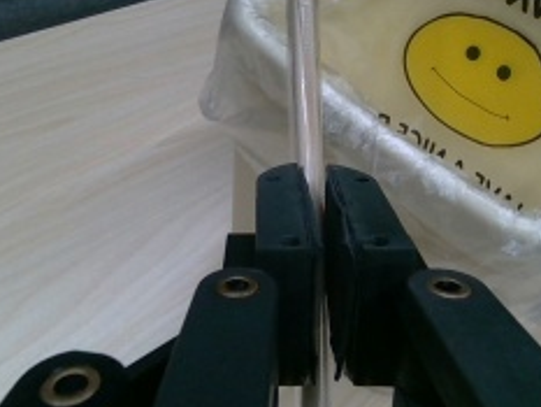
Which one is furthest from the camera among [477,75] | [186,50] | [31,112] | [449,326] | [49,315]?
[186,50]

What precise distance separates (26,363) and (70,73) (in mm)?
229

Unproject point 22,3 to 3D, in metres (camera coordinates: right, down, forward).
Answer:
(-0.763, -0.613, 1.513)

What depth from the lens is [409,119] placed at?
0.32 m

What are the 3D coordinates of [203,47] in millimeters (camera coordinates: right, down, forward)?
(-58, -134, 429)

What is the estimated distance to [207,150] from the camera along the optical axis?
0.35 m

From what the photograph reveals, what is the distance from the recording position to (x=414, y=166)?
16.1 cm

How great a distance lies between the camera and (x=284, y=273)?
0.264 ft

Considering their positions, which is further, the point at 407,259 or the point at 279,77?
the point at 279,77

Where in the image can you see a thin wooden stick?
(305, 80)

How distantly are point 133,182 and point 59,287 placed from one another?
82 mm

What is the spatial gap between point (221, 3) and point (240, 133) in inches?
13.01

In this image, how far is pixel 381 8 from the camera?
277mm

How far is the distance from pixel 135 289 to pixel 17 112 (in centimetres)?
17.0

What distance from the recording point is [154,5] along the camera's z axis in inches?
18.20

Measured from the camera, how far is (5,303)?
0.26 m

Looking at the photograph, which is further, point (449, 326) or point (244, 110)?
point (244, 110)

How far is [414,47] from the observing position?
301 mm
